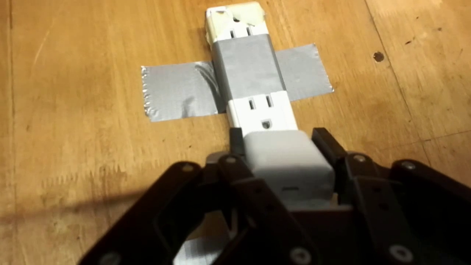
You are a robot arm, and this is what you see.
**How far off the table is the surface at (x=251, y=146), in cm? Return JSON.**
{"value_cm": 4.6}

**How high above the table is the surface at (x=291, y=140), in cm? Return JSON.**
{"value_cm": 4.7}

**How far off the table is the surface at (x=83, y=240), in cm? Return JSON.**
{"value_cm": 0.0}

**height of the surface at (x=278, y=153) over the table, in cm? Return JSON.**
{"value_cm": 5.5}

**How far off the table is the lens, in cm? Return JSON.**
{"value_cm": 20.5}

